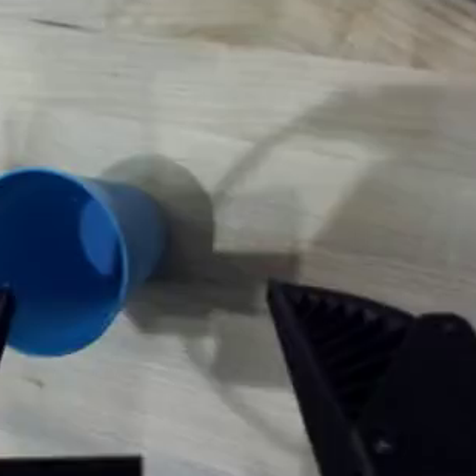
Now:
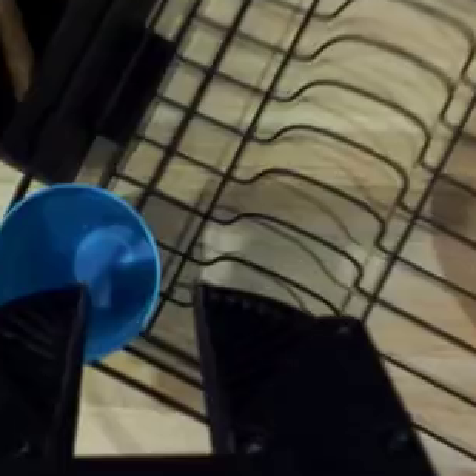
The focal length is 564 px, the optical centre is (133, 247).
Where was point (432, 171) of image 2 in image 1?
out of view
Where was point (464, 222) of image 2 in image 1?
out of view
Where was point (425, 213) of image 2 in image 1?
out of view
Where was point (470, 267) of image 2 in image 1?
out of view
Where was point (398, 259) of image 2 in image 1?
out of view
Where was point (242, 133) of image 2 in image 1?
out of view
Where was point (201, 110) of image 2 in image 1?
out of view
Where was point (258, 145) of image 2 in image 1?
out of view
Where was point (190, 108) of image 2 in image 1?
out of view
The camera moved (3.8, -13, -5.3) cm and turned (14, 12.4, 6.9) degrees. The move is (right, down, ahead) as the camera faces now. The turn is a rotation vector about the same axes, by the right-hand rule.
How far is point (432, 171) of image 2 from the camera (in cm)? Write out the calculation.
Same point in image 1: out of view, so can't triangulate
Depth ≈ 34.8 cm
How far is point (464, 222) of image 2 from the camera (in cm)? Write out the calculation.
Same point in image 1: out of view, so can't triangulate
Depth ≈ 34.6 cm
